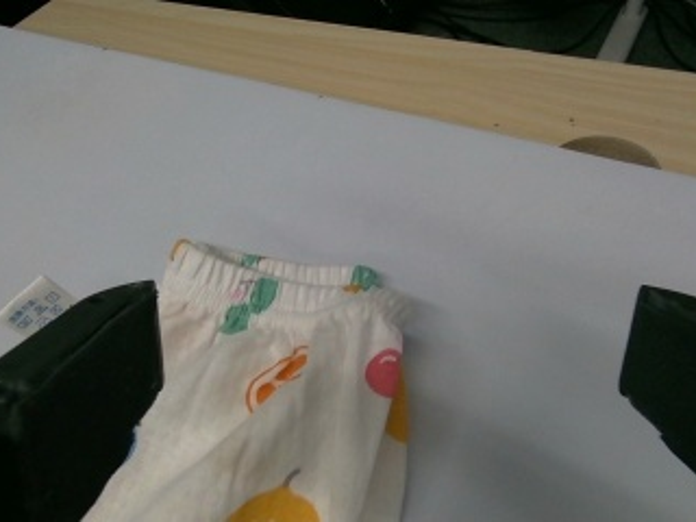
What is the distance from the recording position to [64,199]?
0.26 meters

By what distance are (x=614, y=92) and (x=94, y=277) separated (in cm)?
28.1

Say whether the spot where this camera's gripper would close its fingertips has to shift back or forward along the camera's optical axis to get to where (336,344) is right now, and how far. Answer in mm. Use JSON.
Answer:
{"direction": "forward", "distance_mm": 39}

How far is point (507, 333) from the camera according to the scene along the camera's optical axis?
6.52 inches

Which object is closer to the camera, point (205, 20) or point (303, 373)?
point (303, 373)

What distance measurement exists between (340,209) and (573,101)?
0.474ft

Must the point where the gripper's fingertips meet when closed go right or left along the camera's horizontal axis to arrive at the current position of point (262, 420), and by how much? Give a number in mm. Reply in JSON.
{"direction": "left", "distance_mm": 34}

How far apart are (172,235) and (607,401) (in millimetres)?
192

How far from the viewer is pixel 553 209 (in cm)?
19.1

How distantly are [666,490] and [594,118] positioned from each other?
0.18m

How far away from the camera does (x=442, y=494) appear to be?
14.1 centimetres

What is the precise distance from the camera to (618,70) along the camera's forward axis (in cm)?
26.0

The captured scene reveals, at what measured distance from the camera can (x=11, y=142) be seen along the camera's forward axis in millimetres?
307

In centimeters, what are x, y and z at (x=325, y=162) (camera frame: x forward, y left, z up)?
(23.4, 1.1, 4.9)

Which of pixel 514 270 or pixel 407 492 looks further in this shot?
pixel 514 270

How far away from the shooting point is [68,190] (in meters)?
0.26

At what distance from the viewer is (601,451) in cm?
13.9

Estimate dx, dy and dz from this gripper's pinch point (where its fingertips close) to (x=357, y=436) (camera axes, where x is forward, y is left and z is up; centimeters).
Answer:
(2.6, 0.5, -4.3)

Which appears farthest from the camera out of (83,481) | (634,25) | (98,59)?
(634,25)

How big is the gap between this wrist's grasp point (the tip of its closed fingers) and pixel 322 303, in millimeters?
58

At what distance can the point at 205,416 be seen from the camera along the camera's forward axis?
0.16 metres

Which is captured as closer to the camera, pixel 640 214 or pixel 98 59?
pixel 640 214

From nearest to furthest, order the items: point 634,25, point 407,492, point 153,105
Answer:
point 407,492 < point 153,105 < point 634,25

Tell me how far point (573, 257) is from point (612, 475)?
7.6 cm

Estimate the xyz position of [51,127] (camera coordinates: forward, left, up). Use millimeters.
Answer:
(307, 196, 88)

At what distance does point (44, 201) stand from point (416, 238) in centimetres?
21.2

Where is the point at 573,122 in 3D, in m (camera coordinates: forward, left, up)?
(0.245, -0.116, 0.071)
